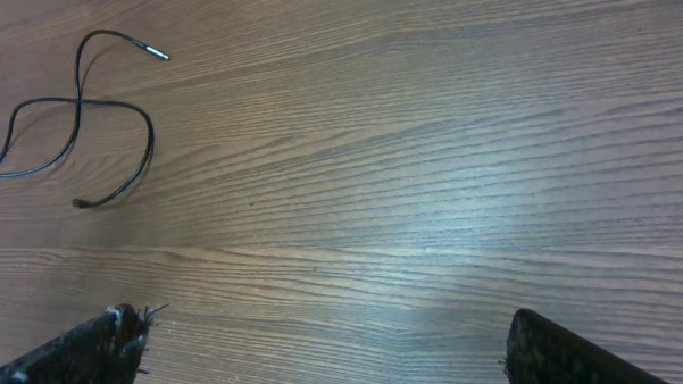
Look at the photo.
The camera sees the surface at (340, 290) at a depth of 36 cm.
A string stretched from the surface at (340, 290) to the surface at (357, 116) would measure 17 cm.
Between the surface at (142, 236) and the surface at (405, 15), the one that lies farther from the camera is the surface at (142, 236).
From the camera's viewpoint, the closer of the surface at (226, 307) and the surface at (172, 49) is the surface at (226, 307).
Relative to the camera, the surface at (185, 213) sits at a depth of 43 cm.
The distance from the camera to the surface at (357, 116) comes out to 38 cm.
